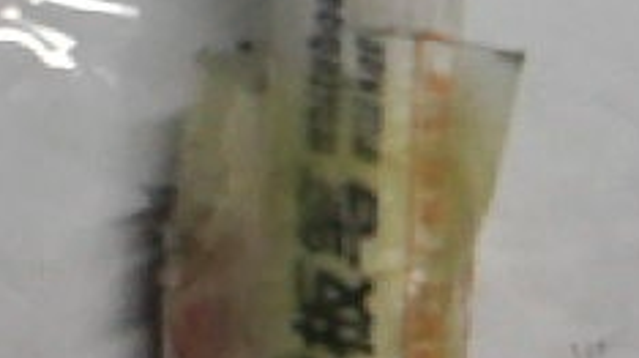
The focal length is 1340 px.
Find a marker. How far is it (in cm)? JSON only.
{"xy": [386, 113], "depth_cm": 9.9}
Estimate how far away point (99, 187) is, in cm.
11.6
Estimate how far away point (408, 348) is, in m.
0.103
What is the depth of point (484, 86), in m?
0.105
